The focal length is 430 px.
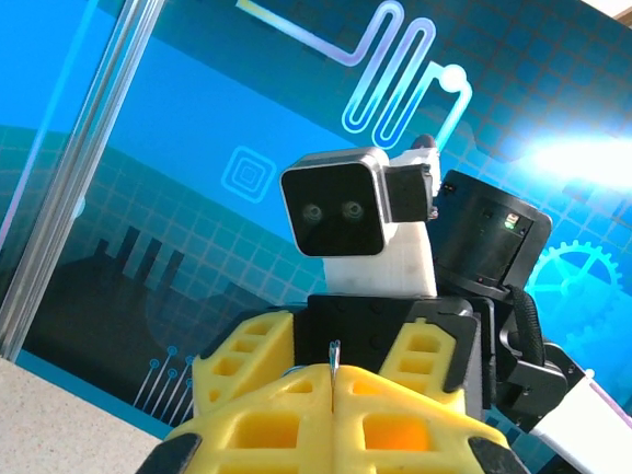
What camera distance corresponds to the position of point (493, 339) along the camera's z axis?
0.579 feet

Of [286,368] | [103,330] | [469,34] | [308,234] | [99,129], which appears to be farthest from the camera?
[103,330]

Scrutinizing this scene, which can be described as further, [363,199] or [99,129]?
[99,129]

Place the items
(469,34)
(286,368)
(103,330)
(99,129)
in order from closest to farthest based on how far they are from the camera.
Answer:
(286,368)
(469,34)
(99,129)
(103,330)

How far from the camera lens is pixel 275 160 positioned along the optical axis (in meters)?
0.683

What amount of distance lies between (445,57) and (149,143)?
48.3 cm

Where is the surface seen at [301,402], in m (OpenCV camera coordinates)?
(-0.002, 0.029, 0.074)

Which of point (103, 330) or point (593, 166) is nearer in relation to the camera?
point (593, 166)

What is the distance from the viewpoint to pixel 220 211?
708mm

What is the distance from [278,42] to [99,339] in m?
0.600

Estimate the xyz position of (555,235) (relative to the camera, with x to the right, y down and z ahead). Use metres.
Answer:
(0.380, -0.002, 0.661)

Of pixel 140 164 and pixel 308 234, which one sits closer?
pixel 308 234

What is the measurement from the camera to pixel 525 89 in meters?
0.624

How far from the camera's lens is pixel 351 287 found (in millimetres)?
198

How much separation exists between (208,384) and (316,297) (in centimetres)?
6.7

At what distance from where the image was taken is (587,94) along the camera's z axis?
617mm

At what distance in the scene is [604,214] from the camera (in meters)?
0.648

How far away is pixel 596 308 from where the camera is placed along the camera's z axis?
677 millimetres

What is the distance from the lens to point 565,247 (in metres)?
0.664

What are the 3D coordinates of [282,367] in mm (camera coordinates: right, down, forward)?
(-13, 50, 163)

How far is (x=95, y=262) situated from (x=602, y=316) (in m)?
0.857

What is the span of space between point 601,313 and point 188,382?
715mm

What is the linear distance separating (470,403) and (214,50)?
0.665 meters
